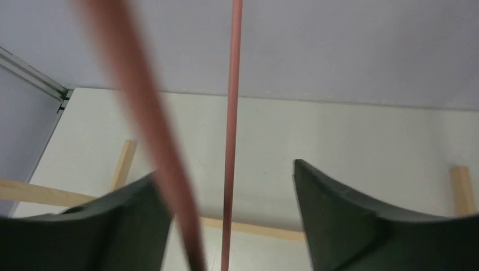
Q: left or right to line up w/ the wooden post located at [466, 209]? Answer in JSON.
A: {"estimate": "right"}
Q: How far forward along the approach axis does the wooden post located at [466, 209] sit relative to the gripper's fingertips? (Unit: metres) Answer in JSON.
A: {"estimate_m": 0.061}
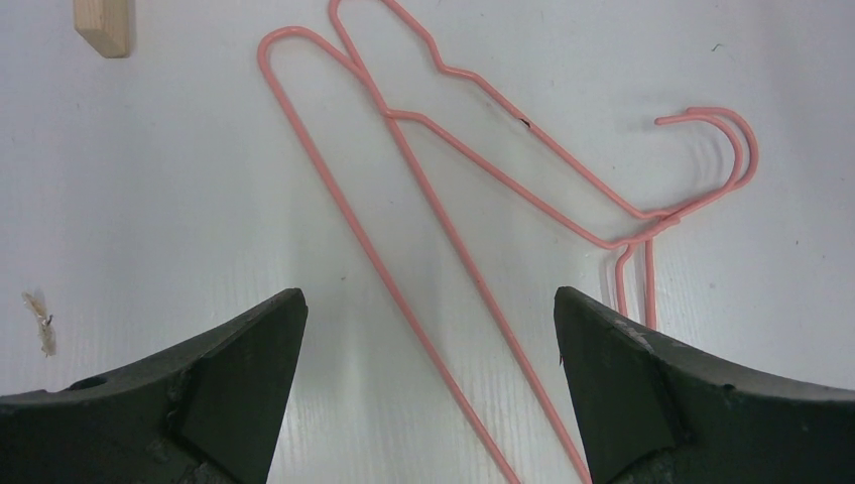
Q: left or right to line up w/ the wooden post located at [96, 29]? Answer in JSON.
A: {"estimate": "left"}
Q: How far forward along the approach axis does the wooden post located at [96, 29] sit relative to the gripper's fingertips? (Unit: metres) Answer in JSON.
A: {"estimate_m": 0.127}
